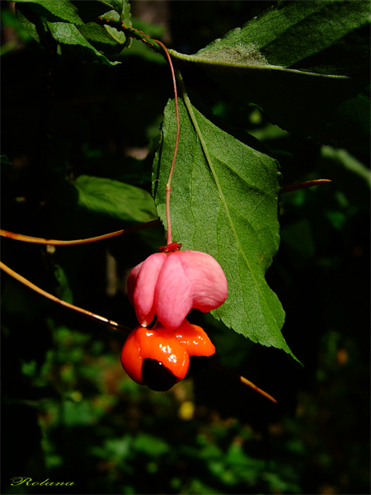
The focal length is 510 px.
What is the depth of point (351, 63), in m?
0.067
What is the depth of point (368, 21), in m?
0.066
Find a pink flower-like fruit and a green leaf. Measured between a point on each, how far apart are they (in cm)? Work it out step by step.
Pink flower-like fruit: pixel (176, 286), depth ≈ 6.4 cm
Green leaf: pixel (225, 214), depth ≈ 7.1 cm
Offset in the image plane ≈ 1.2 cm
Depth offset = 7.1 - 6.4 = 0.7 cm
Total distance = √(offset in the image plane² + depth offset²) = √(1.2² + 0.7²) = 1.4 cm
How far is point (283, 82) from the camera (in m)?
0.072
